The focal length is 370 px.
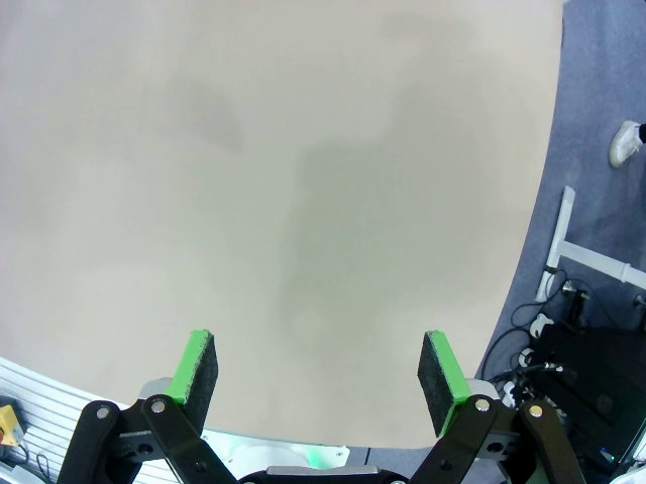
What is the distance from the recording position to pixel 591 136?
4.191ft

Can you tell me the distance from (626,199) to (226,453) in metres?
1.991

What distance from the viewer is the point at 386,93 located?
0.293m

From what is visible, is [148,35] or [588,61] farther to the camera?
[588,61]

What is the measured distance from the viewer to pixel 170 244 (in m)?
0.298

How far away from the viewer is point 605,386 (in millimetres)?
939

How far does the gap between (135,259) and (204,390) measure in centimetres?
23.1

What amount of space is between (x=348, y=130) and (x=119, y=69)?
0.213 metres

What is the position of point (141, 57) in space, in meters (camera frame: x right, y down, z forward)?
(-0.159, -0.166, 0.258)

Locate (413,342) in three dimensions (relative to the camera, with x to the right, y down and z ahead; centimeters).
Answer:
(8.9, 9.4, 35.0)

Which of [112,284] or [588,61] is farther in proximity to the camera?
[588,61]

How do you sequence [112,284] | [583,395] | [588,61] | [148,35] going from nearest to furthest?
[148,35] → [112,284] → [583,395] → [588,61]

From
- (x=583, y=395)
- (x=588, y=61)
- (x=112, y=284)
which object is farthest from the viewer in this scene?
(x=588, y=61)

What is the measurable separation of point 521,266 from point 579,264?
36.6 centimetres

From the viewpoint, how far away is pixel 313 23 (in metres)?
0.272

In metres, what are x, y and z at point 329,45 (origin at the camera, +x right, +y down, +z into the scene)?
(0.004, -0.174, 0.278)

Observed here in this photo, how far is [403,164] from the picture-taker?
30.9cm

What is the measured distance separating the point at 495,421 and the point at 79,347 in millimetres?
378

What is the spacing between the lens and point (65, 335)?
30.2 cm

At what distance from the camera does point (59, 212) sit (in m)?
0.276

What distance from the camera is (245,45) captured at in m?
0.269

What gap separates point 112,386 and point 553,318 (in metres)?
1.717

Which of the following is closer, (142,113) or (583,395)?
(142,113)
